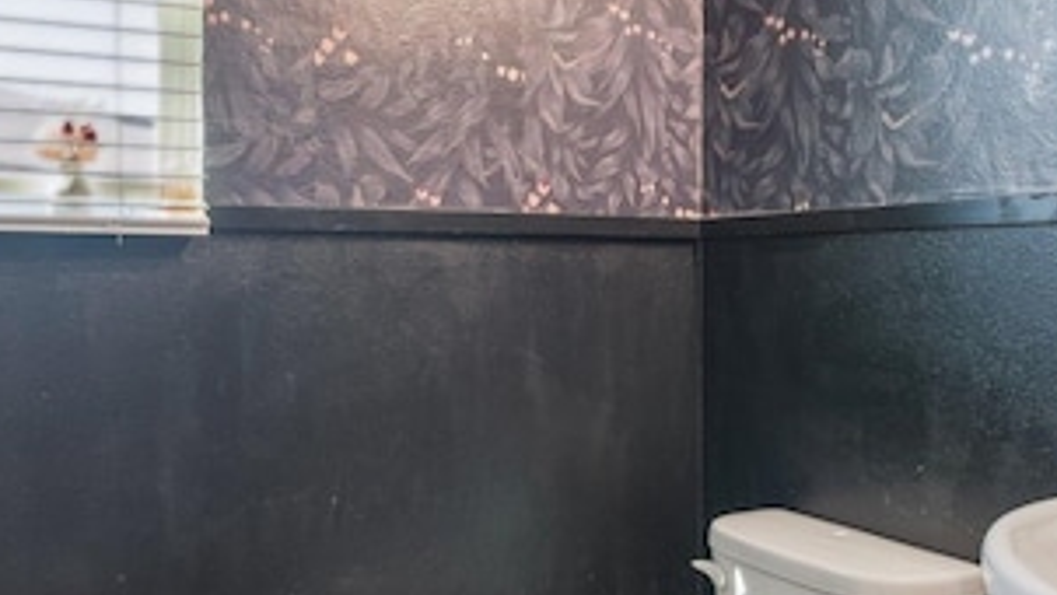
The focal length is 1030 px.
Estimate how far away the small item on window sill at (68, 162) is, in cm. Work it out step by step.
Opposite edges: (68, 115), (68, 199)
Real size ≈ 12.9 cm
Apparent size = 199 - 115 = 84 px
Distance = focal length · real size / apparent size = 1030 · 12.9 / 84 = 158.2 cm
